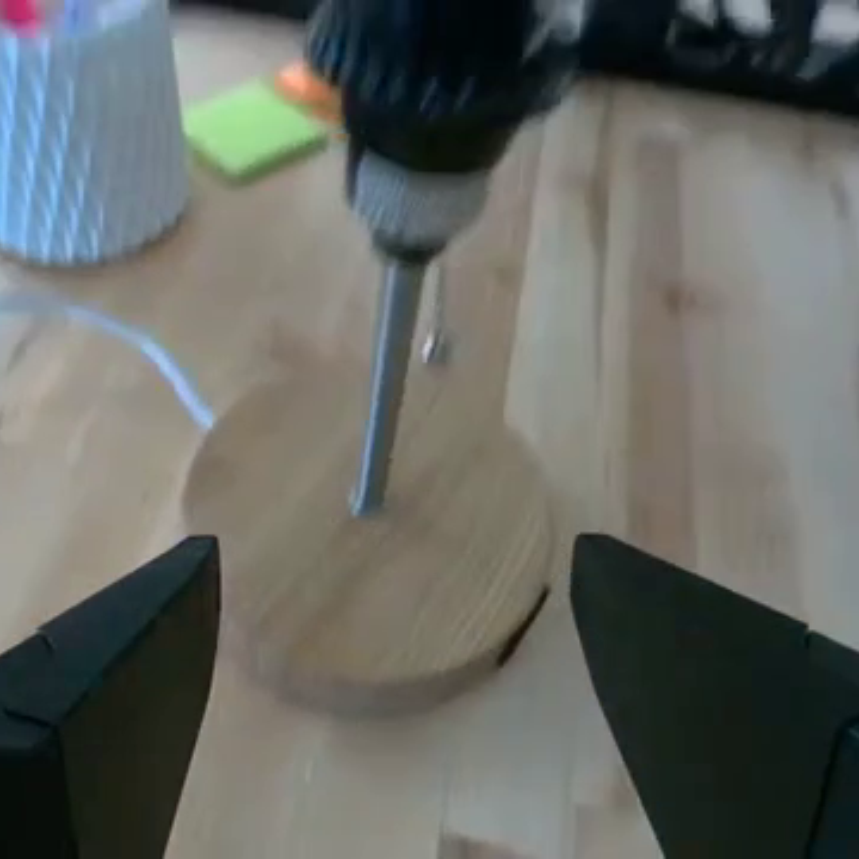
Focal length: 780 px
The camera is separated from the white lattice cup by 0.33 m.
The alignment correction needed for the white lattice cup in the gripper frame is 0.13 m left and 0.08 m up.
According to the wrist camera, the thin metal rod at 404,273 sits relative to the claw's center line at 0.03 m up.
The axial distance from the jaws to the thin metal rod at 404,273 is 0.09 m.
